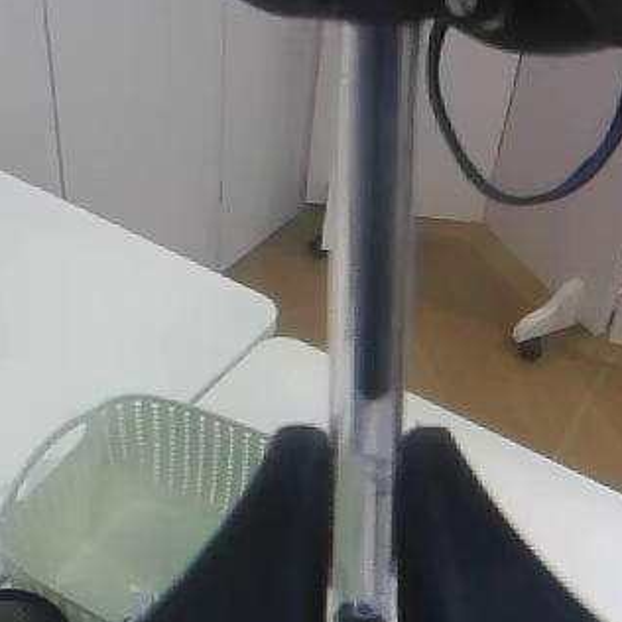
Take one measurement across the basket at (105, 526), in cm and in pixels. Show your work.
True size: about 16.0 cm
Edges: (36, 593), (200, 411)
Apparent size = sqrt((200 - 36)^2 + (593 - 411)^2) = 245 px
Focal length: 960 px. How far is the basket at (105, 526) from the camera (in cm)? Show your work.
Distance from the camera = focal length * true size / apparent size = 960 * 16.0 / 245 = 62.7 cm
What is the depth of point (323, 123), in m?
2.048
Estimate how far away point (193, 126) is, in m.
1.726
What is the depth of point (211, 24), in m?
1.637
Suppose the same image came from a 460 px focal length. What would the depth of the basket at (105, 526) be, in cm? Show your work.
Distance from the camera = focal length * true size / apparent size = 460 * 16.0 / 245 = 30.0 cm
